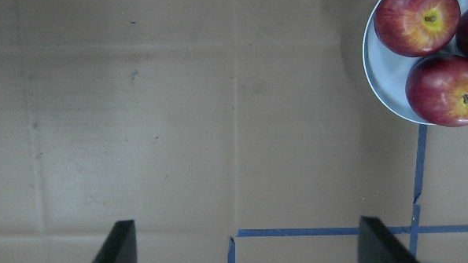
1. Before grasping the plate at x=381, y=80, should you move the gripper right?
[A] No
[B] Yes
[B] Yes
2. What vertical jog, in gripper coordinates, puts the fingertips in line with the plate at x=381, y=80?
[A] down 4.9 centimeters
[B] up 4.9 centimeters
[B] up 4.9 centimeters
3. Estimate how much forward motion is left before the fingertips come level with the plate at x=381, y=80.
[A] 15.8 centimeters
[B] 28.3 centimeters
[B] 28.3 centimeters
